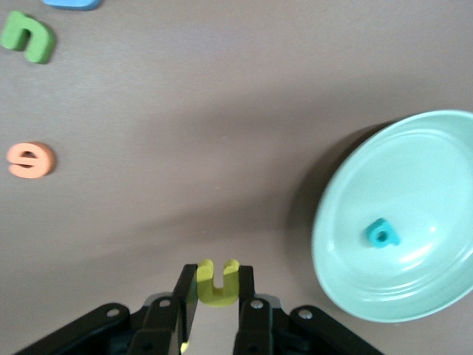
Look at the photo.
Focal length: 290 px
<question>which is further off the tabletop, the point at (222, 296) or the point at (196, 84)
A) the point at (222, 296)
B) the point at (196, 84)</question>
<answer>A</answer>
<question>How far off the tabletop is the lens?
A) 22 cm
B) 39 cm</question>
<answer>A</answer>
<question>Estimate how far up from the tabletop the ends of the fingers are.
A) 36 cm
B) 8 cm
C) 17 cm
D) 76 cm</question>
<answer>B</answer>
